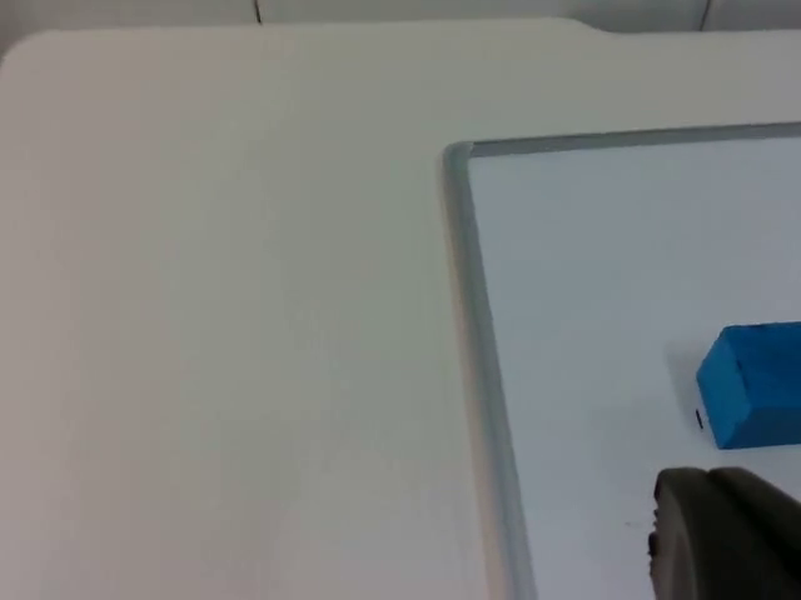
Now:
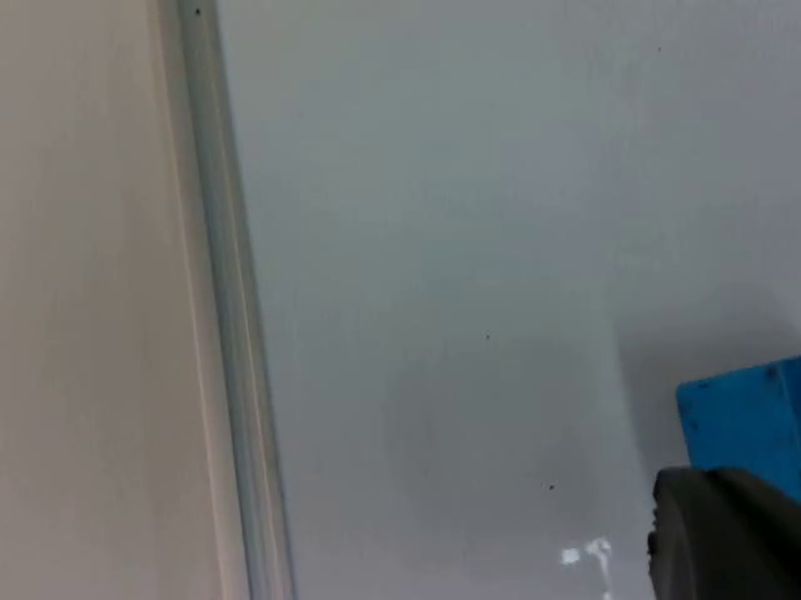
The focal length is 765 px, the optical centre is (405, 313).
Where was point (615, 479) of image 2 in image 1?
[663, 405]
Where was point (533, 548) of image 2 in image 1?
[623, 430]
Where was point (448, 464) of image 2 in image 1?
[580, 393]
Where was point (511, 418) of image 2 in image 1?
[610, 377]
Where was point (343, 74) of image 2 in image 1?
[526, 241]
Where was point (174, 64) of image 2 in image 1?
[452, 237]
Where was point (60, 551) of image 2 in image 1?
[408, 412]
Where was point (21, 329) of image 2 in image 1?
[391, 330]
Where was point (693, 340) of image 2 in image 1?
[701, 351]
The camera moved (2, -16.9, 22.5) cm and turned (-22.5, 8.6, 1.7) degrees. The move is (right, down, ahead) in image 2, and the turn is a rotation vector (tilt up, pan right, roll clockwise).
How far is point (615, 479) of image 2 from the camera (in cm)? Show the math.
Match in image 1: (663, 405)
Lens distortion: small
With the camera's turn undone = (663, 405) rotated by (22.5, -8.6, -1.7) degrees = (543, 94)
Parallax in y = 94 - 479 = -385 px
Pixels from centre = 94 - 313 = -219 px
Depth = (focal length * move down - pixels from centre * move ahead) / parallax = (765 * (-16.9) - (-219) * 22.5) / (-385) = (-12928.5 - (-4927.5)) / (-385) = -8001 / (-385) = 20.8 cm
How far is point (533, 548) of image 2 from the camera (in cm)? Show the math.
Match in image 1: (623, 430)
Lens distortion: small
With the camera's turn undone = (623, 430) rotated by (22.5, -8.6, -1.7) degrees = (503, 121)
Parallax in y = 121 - 548 = -427 px
Pixels from centre = 121 - 313 = -192 px
Depth = (focal length * move down - pixels from centre * move ahead) / parallax = (765 * (-16.9) - (-192) * 22.5) / (-427) = (-12928.5 - (-4320)) / (-427) = -8608.5 / (-427) = 20.2 cm
